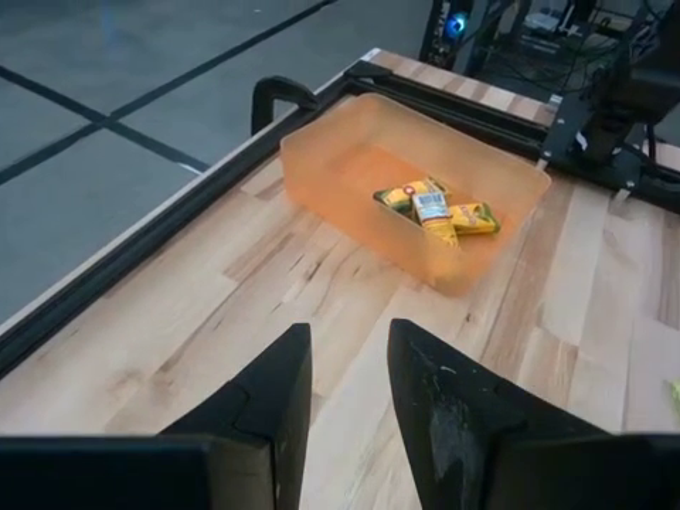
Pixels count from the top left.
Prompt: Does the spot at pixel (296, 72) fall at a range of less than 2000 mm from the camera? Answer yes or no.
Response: no

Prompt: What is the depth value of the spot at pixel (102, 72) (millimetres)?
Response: 2497 mm

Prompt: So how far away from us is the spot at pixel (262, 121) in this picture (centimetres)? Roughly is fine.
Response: 68 cm

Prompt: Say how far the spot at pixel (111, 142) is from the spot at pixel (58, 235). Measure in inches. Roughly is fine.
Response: 25 in

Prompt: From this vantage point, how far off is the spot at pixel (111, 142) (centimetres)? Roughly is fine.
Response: 206 cm

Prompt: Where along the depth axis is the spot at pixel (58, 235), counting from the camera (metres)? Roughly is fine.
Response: 1.63 m

